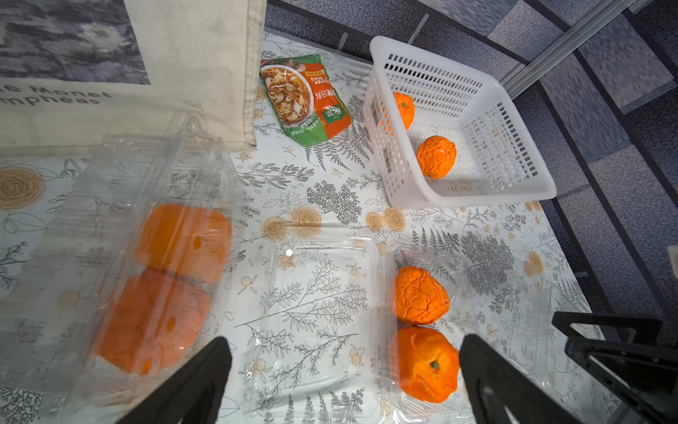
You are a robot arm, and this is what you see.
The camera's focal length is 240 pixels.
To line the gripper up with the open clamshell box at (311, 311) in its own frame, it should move 4 cm to the left and 13 cm down.
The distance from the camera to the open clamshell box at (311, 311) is 27 cm.
